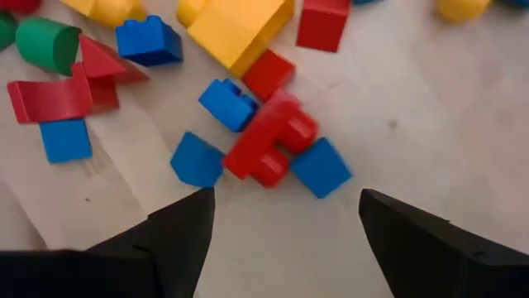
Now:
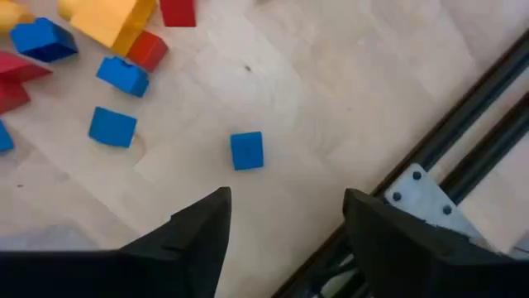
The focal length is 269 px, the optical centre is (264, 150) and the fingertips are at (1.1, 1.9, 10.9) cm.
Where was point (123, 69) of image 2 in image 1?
[233, 98]
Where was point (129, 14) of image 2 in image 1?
[260, 30]
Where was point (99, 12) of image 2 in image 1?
[223, 21]
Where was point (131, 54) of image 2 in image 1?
[247, 77]
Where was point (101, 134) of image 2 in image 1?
[181, 167]
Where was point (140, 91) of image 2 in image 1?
[244, 126]
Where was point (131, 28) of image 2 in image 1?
[256, 46]
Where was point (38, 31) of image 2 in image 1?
[147, 34]
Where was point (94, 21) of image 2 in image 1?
[216, 35]
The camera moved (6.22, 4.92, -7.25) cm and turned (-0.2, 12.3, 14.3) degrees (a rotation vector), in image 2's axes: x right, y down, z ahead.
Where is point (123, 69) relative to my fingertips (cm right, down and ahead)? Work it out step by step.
In image 1: (233, 98)
Lens distortion: small
With the camera's turn undone = (233, 98) rotated by (0.2, -12.3, -14.3) degrees = (160, 111)
Shift in y = 111 - 69 = 42 px
Pixels from centre = 111 - 150 = -39 px
Depth = (focal length * move down - pixels from centre * move ahead) / shift = (269 * 4.92 - (-39) * (-7.25)) / 42 = (1323.48 - 282.75) / 42 = 1040.73 / 42 = 24.8 cm
Right of the camera: about -13.2 cm
Down from the camera: about -7.6 cm
From the fingertips = (right, down, depth) - fingertips = (-13.2, -7.6, 24.8) - (1.1, 1.9, 10.9) = (-14.3, -9.5, 13.9) cm
If I closed now, would that point be between the fingertips? no
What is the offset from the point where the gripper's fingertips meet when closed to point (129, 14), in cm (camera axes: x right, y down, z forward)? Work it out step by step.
In image 1: (260, 30)
Lens distortion: small
With the camera's turn undone = (260, 30) rotated by (0.2, -12.3, -14.3) degrees = (170, 36)
Shift in x = 170 - 129 = 41 px
Pixels from centre = 170 - 264 = -94 px
Depth = (focal length * move right - pixels from centre * move ahead) / shift = (269 * 6.22 - (-94) * (-7.25)) / 41 = (1673.18 - 681.5) / 41 = 991.68 / 41 = 24.2 cm
Right of the camera: about -12.4 cm
Down from the camera: about -12.4 cm
From the fingertips = (right, down, depth) - fingertips = (-12.4, -12.4, 24.2) - (1.1, 1.9, 10.9) = (-13.5, -14.3, 13.3) cm
If I closed now, would that point be between the fingertips? no
